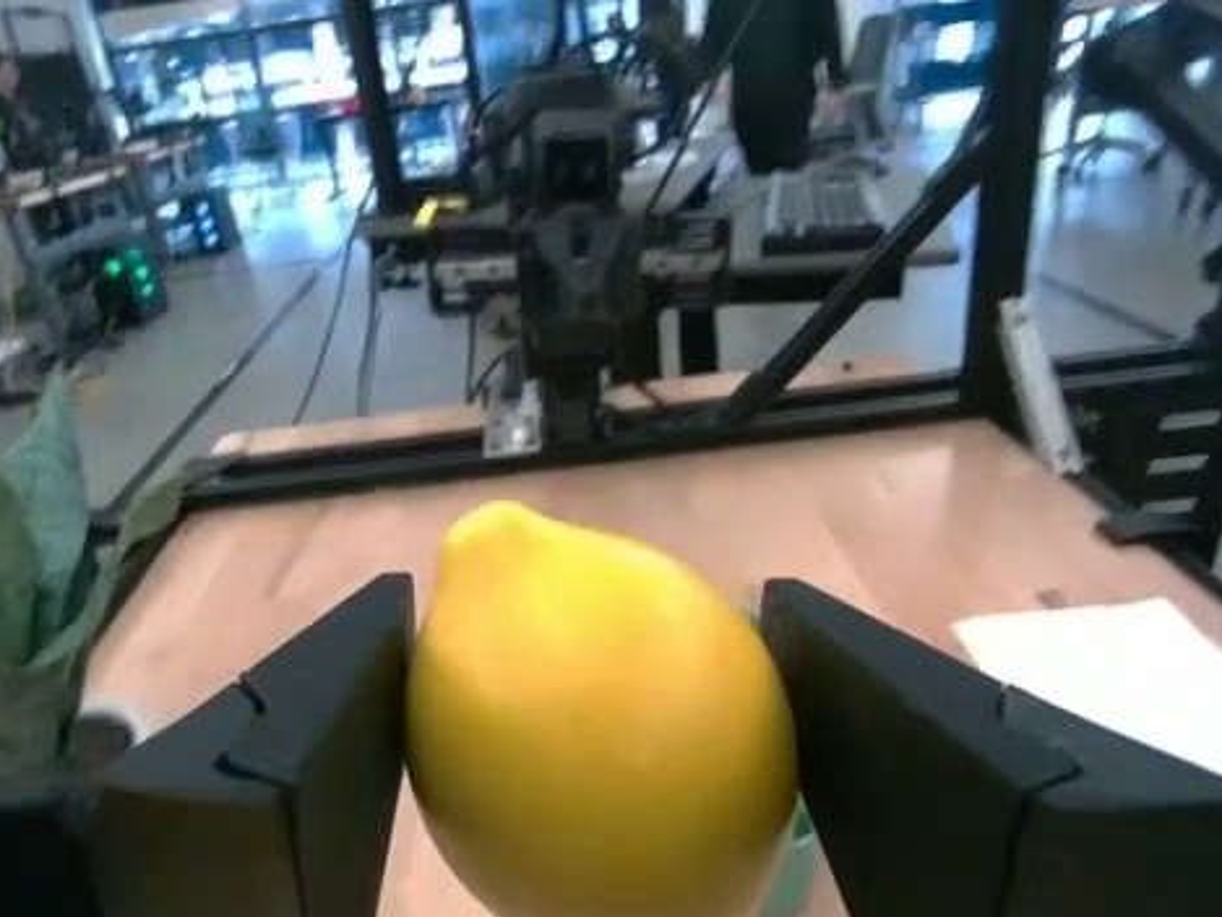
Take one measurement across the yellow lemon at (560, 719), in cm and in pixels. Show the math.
Physical span ≈ 4.1 cm
Opposite edges: (407, 719), (790, 719)
Apparent span = 790 - 407 = 383 px
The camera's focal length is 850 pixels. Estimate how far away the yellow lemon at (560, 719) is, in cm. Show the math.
Depth = focal length × physical span / apparent span = 850 × 4.1 / 383 = 9.1 cm
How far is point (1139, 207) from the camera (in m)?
4.244
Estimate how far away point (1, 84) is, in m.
4.125
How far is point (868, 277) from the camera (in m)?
0.691
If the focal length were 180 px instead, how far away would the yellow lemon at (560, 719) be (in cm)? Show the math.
Depth = focal length × physical span / apparent span = 180 × 4.1 / 383 = 1.9 cm
